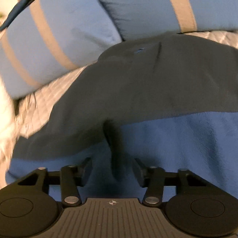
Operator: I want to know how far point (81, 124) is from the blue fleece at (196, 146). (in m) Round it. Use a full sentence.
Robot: As the crow flies, point (81, 124) to the blue fleece at (196, 146) is 0.17m.
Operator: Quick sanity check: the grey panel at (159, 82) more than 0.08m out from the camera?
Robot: yes
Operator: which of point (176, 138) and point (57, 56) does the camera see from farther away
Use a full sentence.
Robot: Seen from the camera, of point (176, 138) and point (57, 56) the further one is point (57, 56).
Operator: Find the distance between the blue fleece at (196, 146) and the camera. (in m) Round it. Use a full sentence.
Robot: Along the camera's viewing axis, the blue fleece at (196, 146) is 0.14m out.
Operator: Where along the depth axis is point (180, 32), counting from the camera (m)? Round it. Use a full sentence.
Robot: Point (180, 32) is at a depth of 0.26m.
